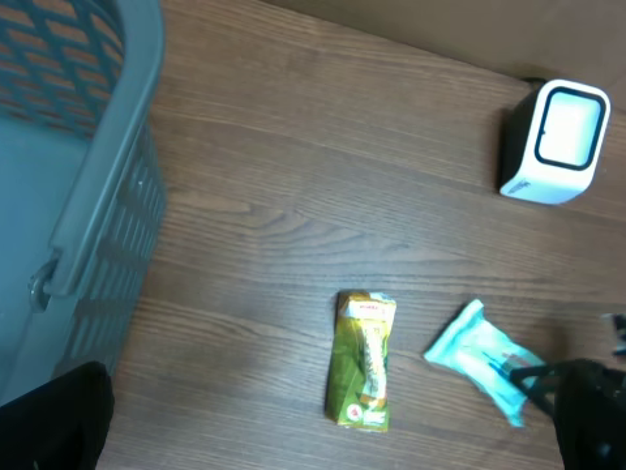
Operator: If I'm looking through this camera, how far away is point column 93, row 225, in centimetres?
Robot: It's roughly 18.3 centimetres from the lens.
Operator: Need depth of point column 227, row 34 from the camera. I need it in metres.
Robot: Roughly 0.507 metres.
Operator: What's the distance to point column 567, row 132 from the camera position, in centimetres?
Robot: Roughly 45.9 centimetres.
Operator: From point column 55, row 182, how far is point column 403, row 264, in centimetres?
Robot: I get 38.0 centimetres.
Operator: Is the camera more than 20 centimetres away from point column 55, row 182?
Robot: Yes.
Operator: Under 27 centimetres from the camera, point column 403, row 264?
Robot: No.
